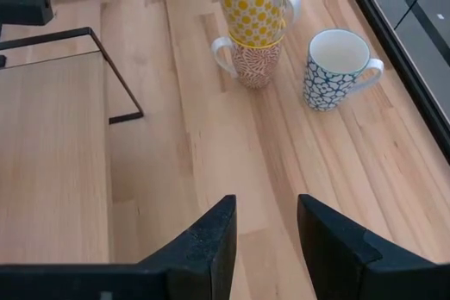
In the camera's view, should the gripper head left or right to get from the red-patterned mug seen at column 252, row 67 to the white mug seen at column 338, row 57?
right
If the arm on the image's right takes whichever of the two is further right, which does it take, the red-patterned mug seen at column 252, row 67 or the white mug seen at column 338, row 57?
the white mug
